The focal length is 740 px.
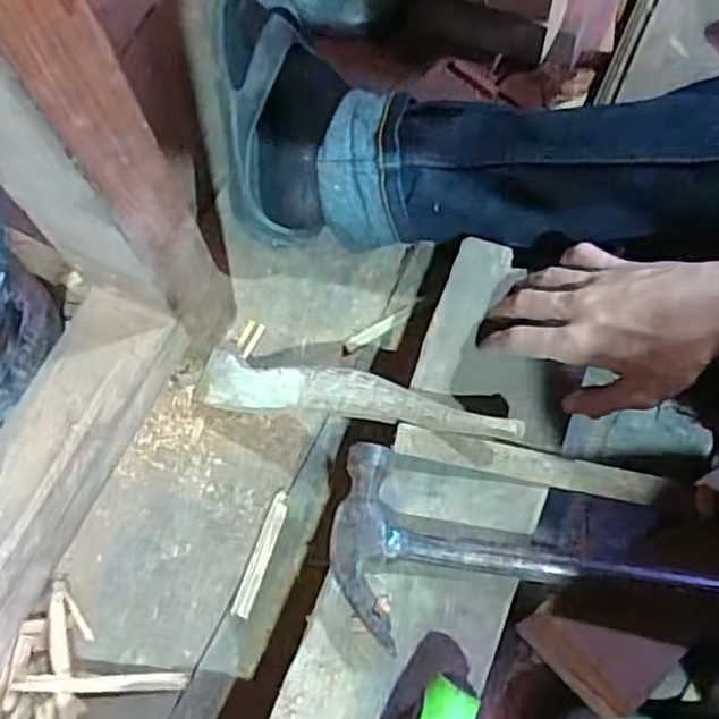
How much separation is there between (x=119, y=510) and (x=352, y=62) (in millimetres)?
488

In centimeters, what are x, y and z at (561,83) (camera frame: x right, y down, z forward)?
(19.2, -26.3, 70.8)

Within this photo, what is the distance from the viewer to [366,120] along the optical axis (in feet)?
1.912

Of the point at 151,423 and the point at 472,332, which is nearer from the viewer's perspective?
the point at 472,332

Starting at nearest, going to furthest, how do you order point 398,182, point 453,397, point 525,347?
1. point 525,347
2. point 453,397
3. point 398,182

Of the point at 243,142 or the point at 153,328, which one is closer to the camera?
the point at 153,328

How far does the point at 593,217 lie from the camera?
0.542 m

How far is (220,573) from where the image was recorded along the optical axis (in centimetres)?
58.2

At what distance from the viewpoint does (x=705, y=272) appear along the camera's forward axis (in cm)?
41.4

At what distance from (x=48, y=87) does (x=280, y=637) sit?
0.415 m

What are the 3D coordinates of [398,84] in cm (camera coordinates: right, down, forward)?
(4.0, -28.2, 76.4)

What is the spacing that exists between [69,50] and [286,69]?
0.316 metres

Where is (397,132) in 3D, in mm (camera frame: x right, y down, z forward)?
(29, -176, 577)

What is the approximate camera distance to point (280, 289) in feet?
2.195

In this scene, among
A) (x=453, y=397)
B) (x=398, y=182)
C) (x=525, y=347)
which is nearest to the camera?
(x=525, y=347)

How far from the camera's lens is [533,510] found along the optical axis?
0.486m

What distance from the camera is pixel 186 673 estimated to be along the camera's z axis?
1.824 ft

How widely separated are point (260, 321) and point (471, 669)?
34.0 centimetres

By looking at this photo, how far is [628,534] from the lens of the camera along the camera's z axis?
0.553 meters

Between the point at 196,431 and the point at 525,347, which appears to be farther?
the point at 196,431

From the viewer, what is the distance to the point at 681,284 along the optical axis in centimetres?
41.6

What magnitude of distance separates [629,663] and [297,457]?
11.36 inches

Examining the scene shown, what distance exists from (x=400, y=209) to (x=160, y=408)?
0.853 ft
